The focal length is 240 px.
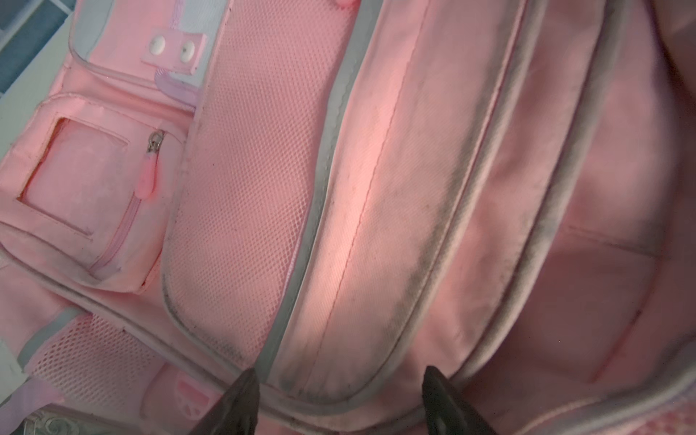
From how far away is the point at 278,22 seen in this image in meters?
0.12

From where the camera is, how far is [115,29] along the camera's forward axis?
187mm

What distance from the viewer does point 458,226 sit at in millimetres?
86

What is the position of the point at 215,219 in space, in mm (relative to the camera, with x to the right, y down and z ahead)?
(-63, -8, 124)

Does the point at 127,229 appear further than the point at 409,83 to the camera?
Yes

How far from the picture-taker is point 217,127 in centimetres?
13.2

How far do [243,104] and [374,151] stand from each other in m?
0.07

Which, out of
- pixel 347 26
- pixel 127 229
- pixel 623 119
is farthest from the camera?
pixel 127 229

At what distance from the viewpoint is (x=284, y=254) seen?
0.359 ft

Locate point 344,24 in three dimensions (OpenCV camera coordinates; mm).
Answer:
(2, -87, 106)

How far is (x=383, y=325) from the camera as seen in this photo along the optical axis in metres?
0.10

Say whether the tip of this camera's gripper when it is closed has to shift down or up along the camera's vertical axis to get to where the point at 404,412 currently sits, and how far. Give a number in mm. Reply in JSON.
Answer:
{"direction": "down", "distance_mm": 19}

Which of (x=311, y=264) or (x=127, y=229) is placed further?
(x=127, y=229)

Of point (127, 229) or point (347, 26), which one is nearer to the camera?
point (347, 26)

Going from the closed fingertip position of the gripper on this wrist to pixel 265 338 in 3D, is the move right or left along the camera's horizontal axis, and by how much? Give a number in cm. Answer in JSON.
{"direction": "left", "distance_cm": 3.2}

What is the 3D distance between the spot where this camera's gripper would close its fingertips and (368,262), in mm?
44

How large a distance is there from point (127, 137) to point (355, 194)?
7.35 inches

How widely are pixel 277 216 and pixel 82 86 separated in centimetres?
21.9

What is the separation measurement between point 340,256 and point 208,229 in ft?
0.24

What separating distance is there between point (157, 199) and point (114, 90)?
9.6 centimetres

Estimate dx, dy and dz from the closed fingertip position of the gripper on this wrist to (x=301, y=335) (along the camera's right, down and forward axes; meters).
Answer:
(-0.015, -0.011, 0.013)

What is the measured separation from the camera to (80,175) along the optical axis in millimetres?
184

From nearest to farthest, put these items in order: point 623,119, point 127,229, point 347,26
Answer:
point 623,119 < point 347,26 < point 127,229

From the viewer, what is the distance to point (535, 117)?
7.9 centimetres

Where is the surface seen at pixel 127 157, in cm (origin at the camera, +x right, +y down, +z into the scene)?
(-15.3, -5.4, 17.7)

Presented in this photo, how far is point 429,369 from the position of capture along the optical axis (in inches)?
3.41

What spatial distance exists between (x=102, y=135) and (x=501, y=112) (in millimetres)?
256
